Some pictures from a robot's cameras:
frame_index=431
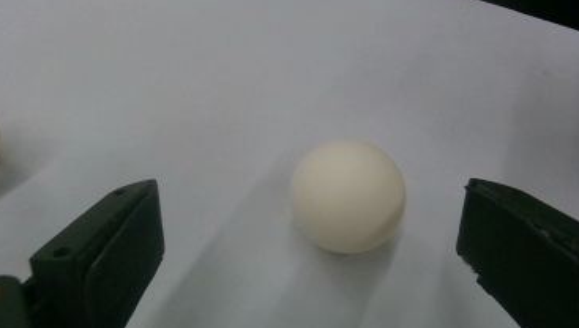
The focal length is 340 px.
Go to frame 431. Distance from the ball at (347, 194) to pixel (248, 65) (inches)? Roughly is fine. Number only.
5
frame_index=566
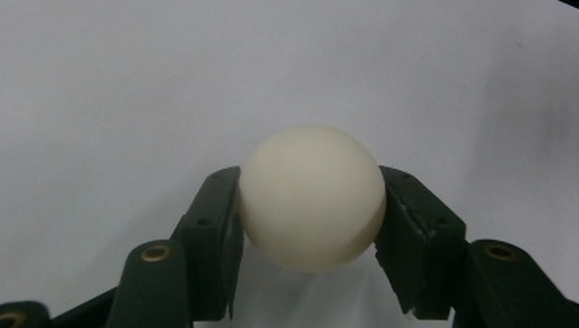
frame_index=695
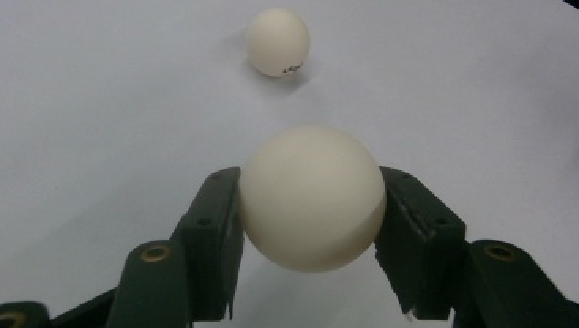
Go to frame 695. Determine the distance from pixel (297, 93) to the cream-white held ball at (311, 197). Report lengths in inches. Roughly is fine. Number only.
7
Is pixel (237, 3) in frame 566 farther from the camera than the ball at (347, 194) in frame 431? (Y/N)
Y.
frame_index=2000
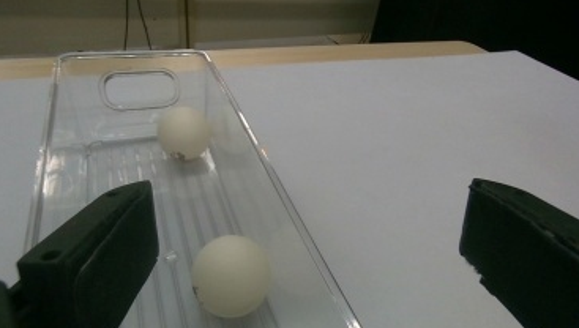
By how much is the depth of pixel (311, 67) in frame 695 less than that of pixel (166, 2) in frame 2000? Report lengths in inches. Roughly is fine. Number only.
43
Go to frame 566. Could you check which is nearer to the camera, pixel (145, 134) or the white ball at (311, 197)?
white ball at (311, 197)
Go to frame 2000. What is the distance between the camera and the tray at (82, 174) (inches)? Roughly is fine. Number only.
9
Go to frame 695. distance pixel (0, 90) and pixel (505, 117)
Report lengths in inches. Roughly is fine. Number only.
13
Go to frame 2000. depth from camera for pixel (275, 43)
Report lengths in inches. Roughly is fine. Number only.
65
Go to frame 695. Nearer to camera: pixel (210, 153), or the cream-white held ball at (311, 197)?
cream-white held ball at (311, 197)
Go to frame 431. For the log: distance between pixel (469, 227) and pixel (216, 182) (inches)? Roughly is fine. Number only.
4
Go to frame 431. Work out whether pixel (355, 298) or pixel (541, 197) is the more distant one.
pixel (541, 197)
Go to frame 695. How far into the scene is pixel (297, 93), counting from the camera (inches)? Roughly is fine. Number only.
9
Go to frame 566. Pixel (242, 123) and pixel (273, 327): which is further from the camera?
pixel (242, 123)
